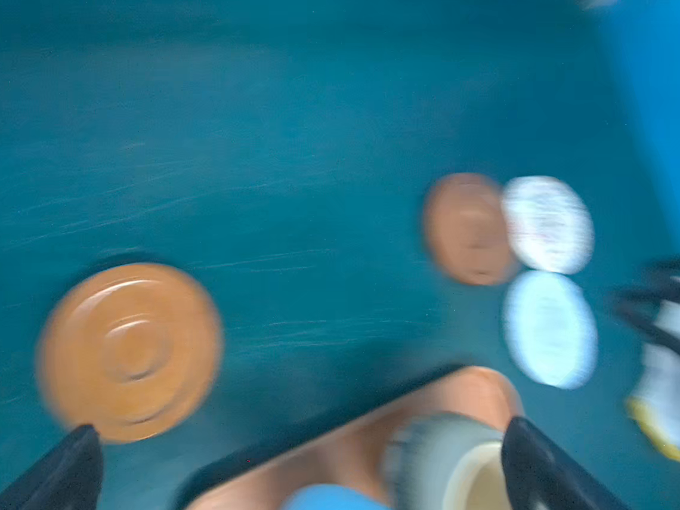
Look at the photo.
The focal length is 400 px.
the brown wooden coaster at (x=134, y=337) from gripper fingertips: 21.6 cm
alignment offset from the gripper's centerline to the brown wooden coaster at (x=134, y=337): left: 11.1 cm, then down: 11.2 cm
